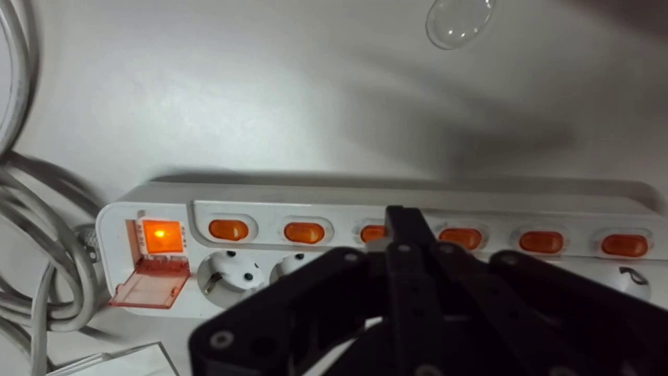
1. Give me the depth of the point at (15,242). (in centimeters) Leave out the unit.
26.7
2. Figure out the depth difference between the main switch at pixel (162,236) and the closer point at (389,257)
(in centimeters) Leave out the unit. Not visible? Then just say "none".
9.4
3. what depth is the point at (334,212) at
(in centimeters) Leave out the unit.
20.5
